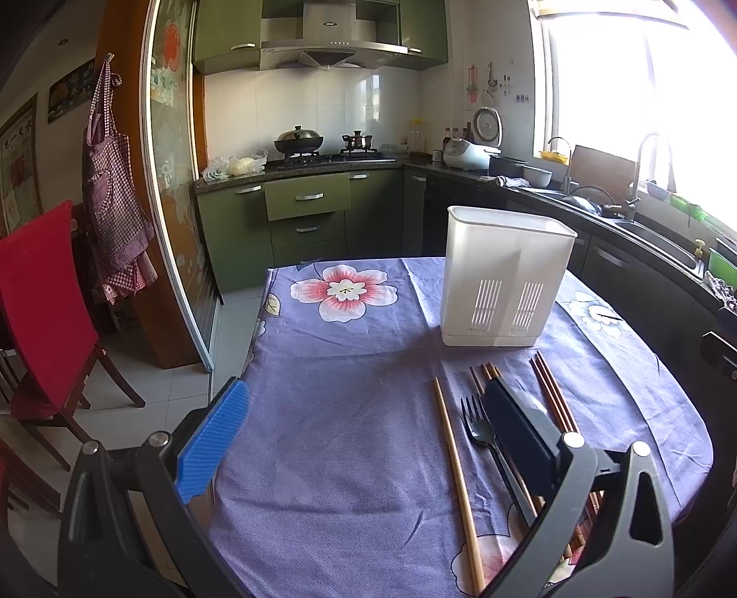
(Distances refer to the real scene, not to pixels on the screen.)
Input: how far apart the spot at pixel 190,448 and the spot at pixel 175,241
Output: around 1.26 m
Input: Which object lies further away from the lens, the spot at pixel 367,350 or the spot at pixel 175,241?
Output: the spot at pixel 175,241
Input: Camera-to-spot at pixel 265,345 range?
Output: around 0.34 m
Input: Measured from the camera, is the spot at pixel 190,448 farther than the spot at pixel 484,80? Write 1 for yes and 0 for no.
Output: 0
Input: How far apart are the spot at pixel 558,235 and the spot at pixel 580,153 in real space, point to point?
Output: around 1.34 m
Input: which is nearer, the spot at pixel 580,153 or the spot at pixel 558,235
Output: the spot at pixel 558,235
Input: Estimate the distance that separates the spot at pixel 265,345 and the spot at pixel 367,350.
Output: around 0.13 m
